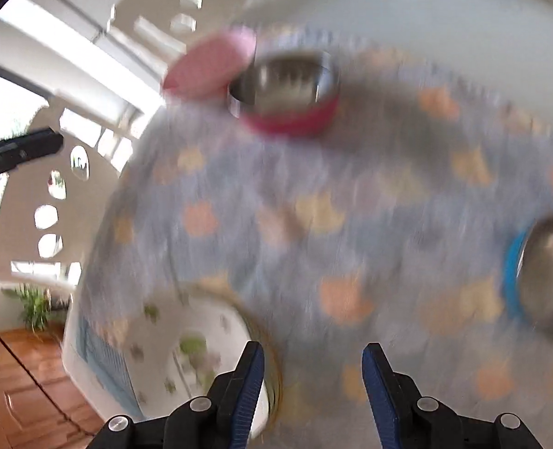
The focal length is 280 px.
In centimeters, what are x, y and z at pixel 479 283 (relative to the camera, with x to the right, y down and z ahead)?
(19.5, 5.0, 22.1)

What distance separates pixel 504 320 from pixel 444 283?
0.263 ft

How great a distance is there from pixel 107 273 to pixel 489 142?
1.749 ft

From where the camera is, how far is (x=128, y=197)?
0.38 meters

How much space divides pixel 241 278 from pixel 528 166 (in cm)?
35.6

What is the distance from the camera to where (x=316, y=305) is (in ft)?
0.86

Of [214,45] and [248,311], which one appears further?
[214,45]

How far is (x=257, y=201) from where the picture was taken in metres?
0.31

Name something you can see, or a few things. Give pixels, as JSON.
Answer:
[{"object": "green plant", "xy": [36, 308]}]

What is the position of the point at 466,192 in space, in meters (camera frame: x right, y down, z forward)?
(0.190, -0.041, 0.244)

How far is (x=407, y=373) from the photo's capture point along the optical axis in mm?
222

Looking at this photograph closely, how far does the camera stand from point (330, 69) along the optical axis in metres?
0.27

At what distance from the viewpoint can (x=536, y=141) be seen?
23.3cm

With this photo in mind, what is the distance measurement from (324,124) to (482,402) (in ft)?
1.14

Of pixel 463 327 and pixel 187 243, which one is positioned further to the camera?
pixel 187 243

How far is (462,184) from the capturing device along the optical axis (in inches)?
9.71

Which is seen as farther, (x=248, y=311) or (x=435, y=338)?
(x=248, y=311)

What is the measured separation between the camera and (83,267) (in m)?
0.40
